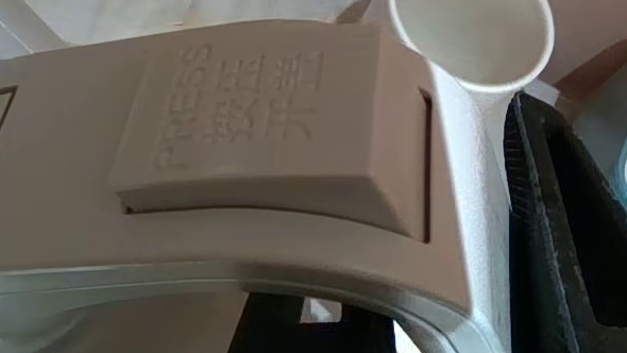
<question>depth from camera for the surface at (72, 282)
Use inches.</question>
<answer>2.7</answer>
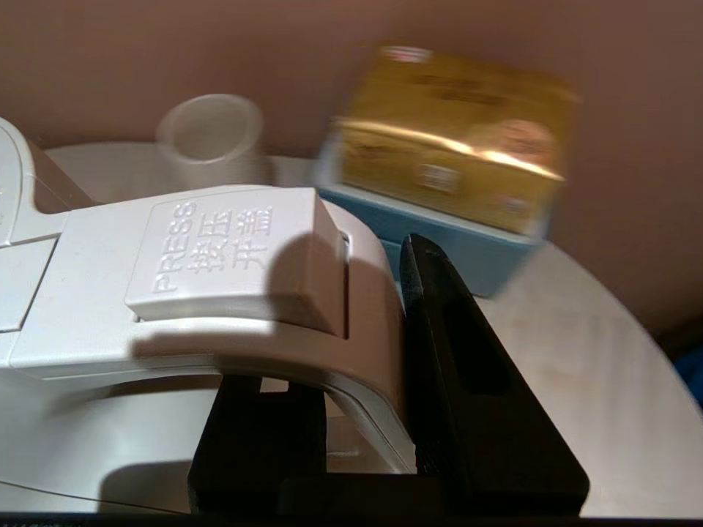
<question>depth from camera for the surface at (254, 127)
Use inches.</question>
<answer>14.1</answer>
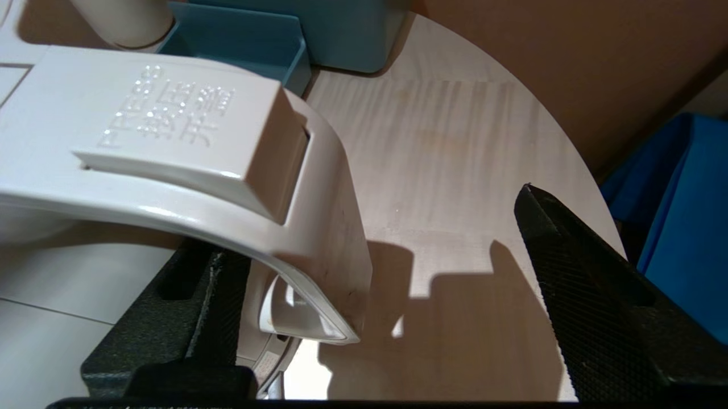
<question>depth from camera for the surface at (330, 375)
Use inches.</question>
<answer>8.0</answer>
